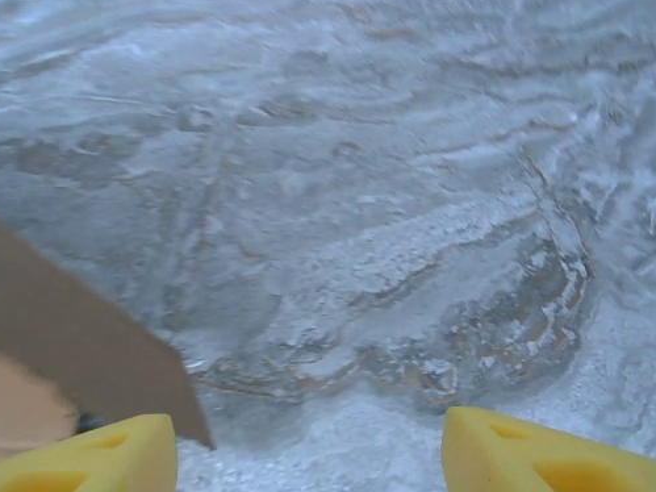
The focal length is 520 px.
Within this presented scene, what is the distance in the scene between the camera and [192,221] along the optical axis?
0.30 m

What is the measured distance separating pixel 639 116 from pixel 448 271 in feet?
0.43

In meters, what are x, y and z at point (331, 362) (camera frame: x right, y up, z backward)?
(0.002, -0.056, -0.249)

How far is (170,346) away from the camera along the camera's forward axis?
0.27 meters

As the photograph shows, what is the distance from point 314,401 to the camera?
24.2 centimetres

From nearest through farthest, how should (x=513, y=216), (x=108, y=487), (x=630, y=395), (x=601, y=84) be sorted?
1. (x=108, y=487)
2. (x=630, y=395)
3. (x=513, y=216)
4. (x=601, y=84)

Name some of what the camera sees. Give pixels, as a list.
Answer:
- paper box [0,299]

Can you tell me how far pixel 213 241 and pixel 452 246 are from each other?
0.430 ft

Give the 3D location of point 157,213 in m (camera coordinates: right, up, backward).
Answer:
(-0.104, 0.020, -0.306)

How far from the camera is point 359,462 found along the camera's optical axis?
0.747 ft

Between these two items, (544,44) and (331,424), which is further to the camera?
(544,44)

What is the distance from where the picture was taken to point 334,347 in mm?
252

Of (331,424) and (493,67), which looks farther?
(493,67)

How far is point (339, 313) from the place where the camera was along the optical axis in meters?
0.26

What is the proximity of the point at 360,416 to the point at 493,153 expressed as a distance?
0.15 metres

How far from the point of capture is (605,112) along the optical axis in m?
0.28

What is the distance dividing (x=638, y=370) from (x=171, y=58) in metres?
0.34

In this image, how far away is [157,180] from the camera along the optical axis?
12.44 inches
